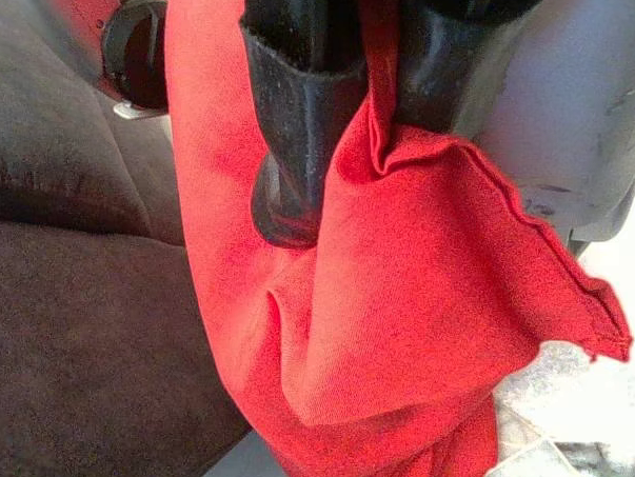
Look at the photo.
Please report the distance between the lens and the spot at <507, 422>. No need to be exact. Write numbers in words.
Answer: forty-six centimetres
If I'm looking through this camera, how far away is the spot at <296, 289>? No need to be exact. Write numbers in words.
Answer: eight centimetres
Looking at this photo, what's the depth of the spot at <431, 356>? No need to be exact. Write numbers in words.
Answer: six centimetres
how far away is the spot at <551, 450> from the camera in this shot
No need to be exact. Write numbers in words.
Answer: forty-four centimetres
